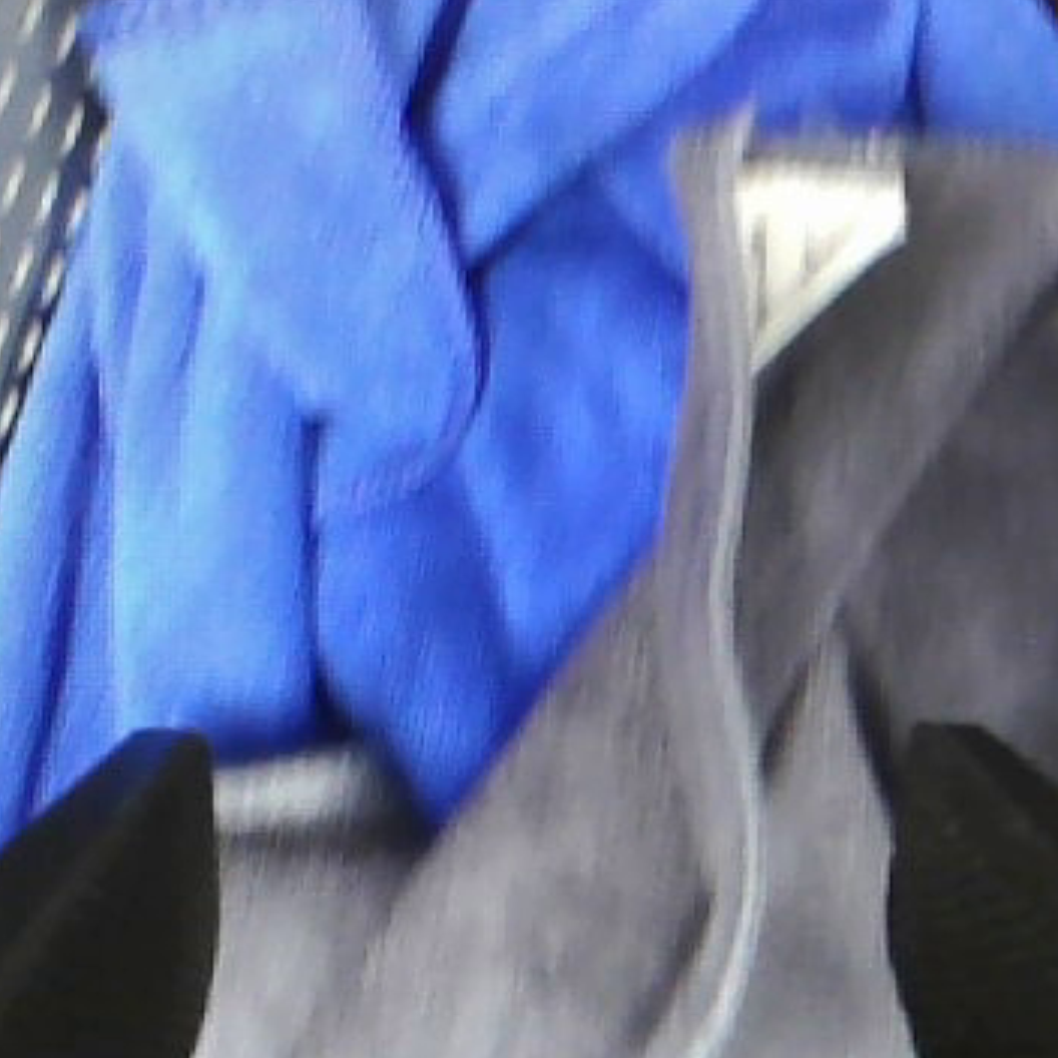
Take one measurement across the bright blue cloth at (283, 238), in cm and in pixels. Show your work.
Real size ≈ 9.8 cm
Endpoints: (85, 41), (621, 572)
Size in pixels = √((621 - 85)² + (572 - 41)²) = 754 px
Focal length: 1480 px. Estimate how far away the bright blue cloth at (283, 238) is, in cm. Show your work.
Depth = focal length · real size / size in pixels = 1480 · 9.8 / 754 = 19.2 cm
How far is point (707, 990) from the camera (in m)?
0.17
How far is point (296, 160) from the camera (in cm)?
18.7
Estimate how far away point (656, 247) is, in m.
0.21
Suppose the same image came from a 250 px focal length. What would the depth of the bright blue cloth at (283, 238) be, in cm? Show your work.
Depth = focal length · real size / size in pixels = 250 · 9.8 / 754 = 3.2 cm
